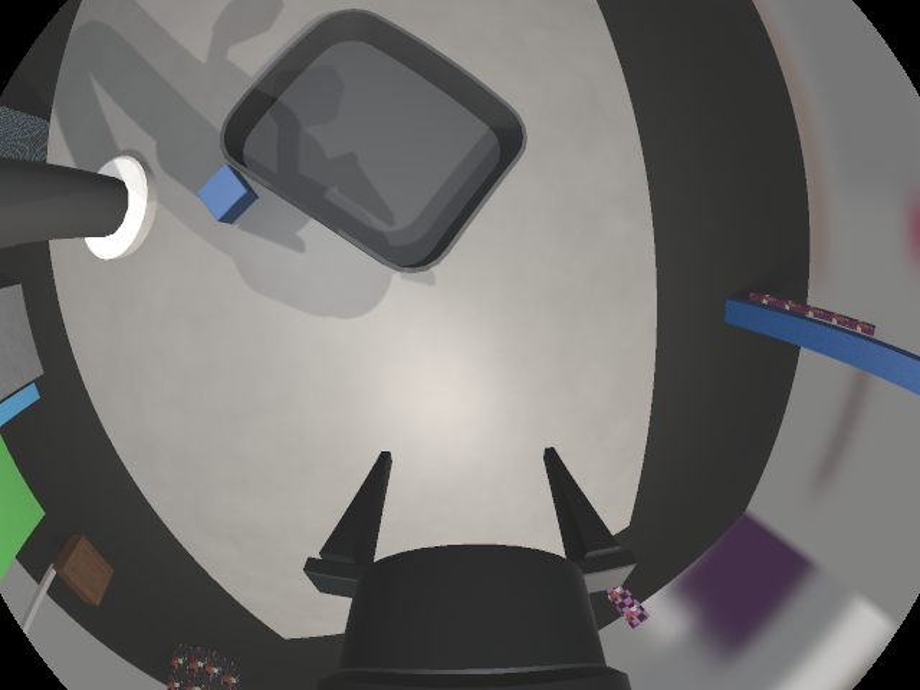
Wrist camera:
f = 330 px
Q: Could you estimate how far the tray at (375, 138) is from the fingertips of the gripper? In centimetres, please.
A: 23.5cm.
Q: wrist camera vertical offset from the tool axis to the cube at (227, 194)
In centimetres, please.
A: Shift 12.7cm up to line up.
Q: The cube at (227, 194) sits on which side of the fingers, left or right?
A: It's left for the cube at (227, 194).
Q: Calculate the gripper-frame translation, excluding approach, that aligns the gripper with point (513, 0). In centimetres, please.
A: You'd go 5.2cm to the right and 35.2cm up.
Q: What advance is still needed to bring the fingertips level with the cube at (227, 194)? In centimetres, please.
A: I'd say 9.1cm.
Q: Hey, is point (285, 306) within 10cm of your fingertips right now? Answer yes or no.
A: no
